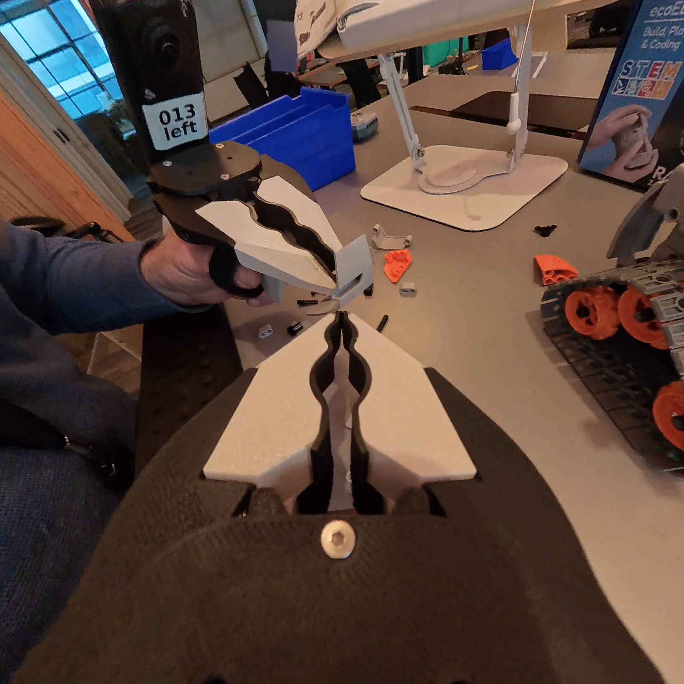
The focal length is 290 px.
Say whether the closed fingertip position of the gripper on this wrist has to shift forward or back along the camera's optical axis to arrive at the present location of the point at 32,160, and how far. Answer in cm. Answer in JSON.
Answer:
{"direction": "forward", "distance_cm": 36.1}

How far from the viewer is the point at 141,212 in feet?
12.58

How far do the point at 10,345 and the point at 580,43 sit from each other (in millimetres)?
3863

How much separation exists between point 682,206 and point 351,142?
17.26 inches

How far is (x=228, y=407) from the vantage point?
0.262 feet

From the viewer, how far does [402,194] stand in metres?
0.40

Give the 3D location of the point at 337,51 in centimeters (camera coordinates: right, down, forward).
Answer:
(-0.5, -32.8, 32.4)

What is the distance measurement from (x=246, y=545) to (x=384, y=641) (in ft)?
0.08

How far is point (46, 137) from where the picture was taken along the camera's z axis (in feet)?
10.98

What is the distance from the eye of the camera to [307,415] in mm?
78

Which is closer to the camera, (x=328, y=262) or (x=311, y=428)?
(x=311, y=428)

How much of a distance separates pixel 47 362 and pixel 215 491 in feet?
0.88

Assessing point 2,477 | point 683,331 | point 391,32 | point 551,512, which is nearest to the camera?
point 551,512

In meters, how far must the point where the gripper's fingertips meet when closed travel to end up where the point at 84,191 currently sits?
0.79

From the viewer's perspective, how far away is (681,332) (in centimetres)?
12.6

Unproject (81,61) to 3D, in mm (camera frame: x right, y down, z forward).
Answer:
(-3730, -4016, 4113)

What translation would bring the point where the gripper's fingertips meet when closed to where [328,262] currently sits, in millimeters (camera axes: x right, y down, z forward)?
(-8, -32, 16)

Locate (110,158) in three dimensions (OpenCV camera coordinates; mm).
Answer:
(-3622, -2865, 4485)

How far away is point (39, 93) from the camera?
140.53 inches

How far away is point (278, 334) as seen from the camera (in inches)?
11.76

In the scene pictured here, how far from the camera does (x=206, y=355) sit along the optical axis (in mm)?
278

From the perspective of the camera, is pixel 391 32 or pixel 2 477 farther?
pixel 391 32

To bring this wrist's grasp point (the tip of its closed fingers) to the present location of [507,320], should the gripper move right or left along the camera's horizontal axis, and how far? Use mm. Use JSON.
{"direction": "right", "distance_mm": 135}

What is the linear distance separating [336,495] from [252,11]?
7702 millimetres

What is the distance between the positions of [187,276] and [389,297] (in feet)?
0.60

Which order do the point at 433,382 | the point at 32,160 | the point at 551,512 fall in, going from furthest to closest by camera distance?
the point at 32,160 → the point at 433,382 → the point at 551,512

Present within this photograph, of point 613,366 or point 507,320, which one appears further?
point 507,320
